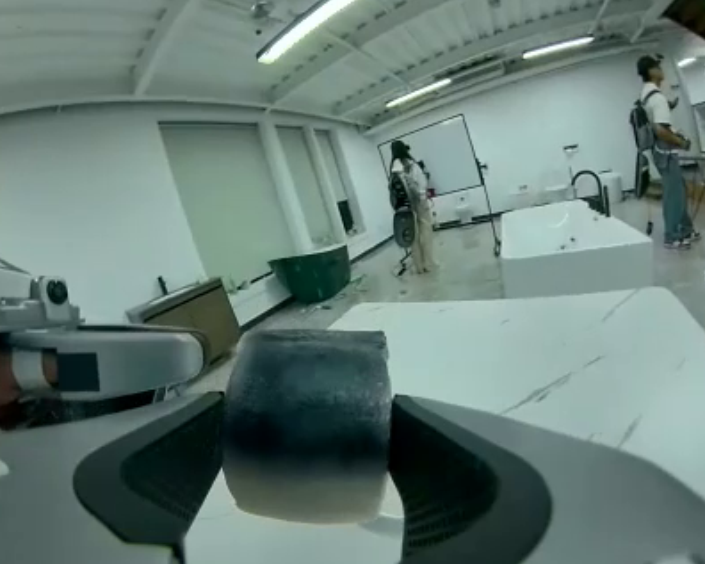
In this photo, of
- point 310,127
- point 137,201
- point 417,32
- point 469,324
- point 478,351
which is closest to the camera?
point 478,351

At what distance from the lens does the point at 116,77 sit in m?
1.524

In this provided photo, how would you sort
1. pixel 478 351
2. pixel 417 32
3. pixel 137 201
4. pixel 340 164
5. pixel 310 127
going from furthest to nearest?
pixel 340 164 > pixel 310 127 > pixel 417 32 > pixel 137 201 > pixel 478 351

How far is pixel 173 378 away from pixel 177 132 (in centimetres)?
352.8

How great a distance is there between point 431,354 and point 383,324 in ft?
0.538

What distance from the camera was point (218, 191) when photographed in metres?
2.939

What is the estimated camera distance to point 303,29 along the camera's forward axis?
1.677 meters

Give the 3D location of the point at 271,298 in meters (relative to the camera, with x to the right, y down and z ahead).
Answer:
(-1.053, 0.216, 3.394)

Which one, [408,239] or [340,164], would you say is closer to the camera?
[408,239]

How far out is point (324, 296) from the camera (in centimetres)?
334.9

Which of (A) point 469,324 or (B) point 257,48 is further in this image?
(B) point 257,48

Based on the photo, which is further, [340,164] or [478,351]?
[340,164]

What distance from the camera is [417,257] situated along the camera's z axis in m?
3.289

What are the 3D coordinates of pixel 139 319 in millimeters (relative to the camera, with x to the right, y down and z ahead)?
(-1583, 306, 1638)

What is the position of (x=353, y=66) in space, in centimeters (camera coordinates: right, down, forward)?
(10.6, -302.7, 316.7)

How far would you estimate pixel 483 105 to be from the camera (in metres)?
4.271

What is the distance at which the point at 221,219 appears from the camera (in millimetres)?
2970

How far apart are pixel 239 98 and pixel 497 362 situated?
12.633 ft

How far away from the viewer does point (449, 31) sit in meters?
2.768

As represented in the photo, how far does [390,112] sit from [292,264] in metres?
4.106

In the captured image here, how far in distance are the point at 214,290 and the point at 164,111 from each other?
214.1cm

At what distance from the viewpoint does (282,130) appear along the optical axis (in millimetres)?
3863

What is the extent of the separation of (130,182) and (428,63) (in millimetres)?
4535
